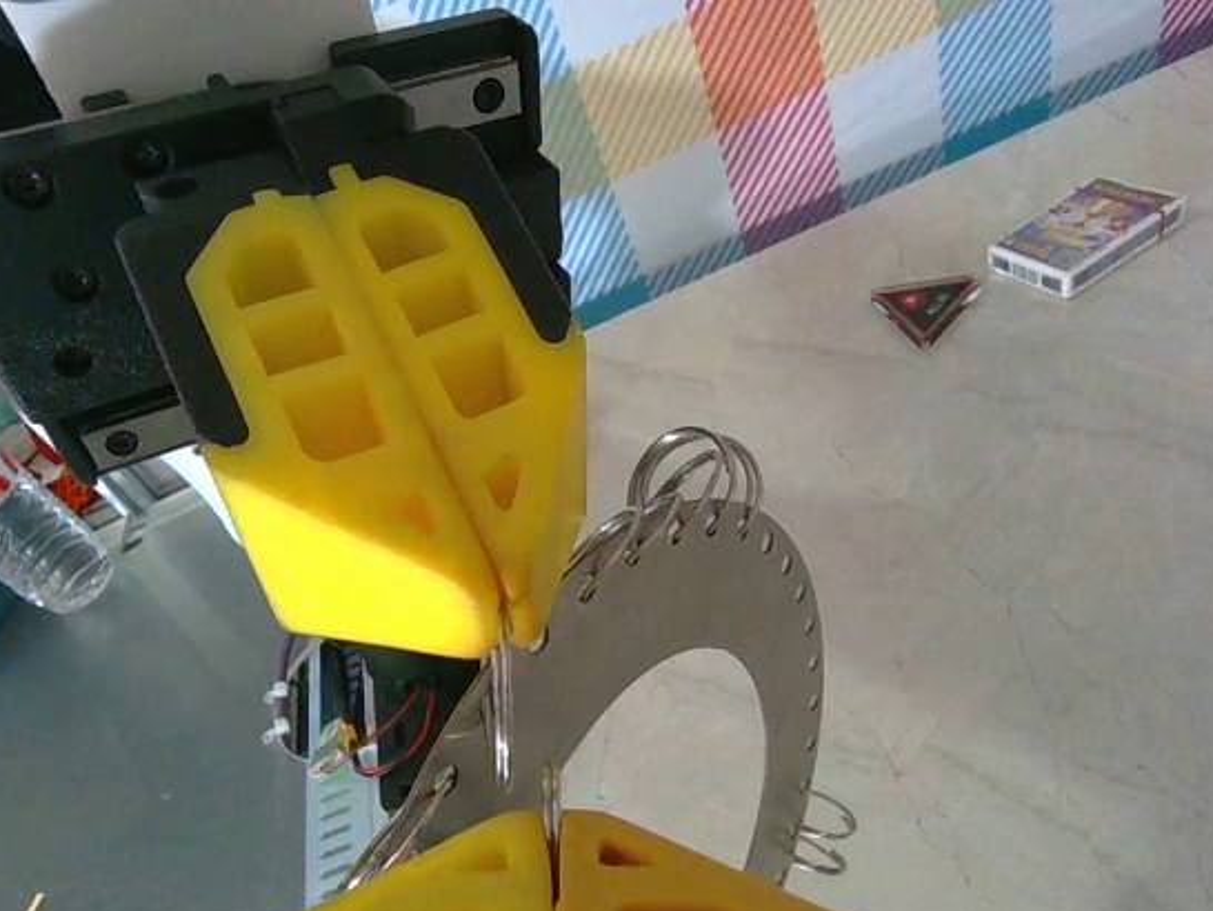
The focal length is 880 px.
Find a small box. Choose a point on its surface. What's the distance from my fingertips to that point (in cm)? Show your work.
Where the fingertips would meet: at (554, 865), depth ≈ 9.3 cm
Small box: at (1107, 221), depth ≈ 51.7 cm
Forward = object depth − fingertip depth = 51.7 − 9.3 = 42.4 cm
Right of the fingertips ≈ 33.7 cm
Down from the fingertips ≈ -22.4 cm
Total distance = √(forward² + right² + down²) = √(42.4² + 33.7² + (-22.4)²) = 58.6 cm
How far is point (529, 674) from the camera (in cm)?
13.1
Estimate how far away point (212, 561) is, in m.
0.664
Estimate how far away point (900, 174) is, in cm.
71.1
